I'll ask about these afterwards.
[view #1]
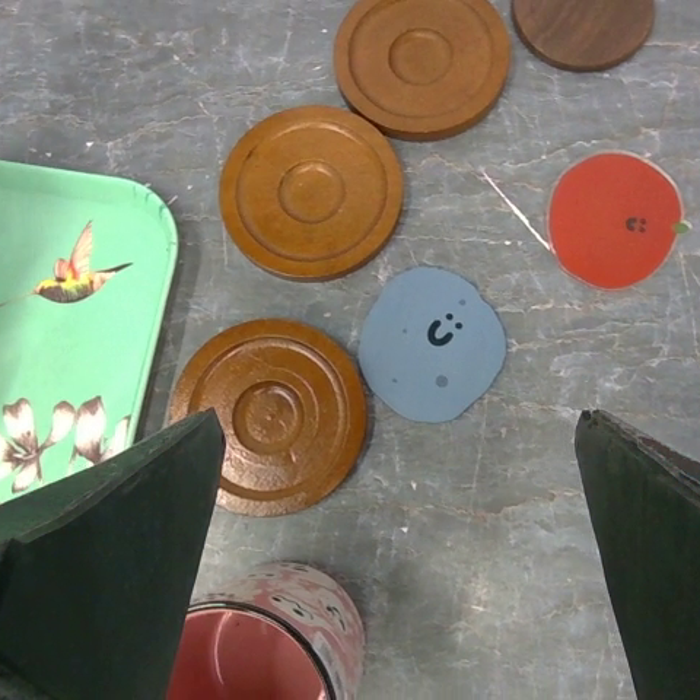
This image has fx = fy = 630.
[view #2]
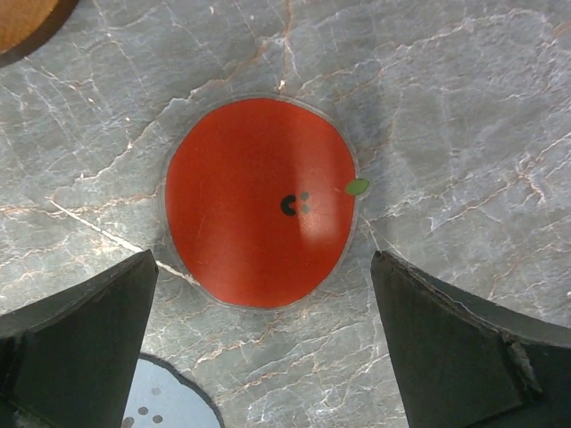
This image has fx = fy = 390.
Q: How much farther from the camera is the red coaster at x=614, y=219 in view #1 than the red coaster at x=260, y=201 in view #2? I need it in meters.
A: 0.219
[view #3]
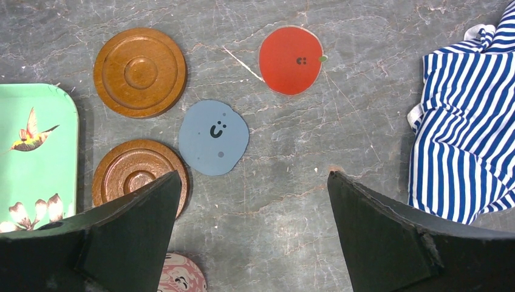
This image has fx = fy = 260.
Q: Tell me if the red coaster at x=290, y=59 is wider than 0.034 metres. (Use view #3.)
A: Yes
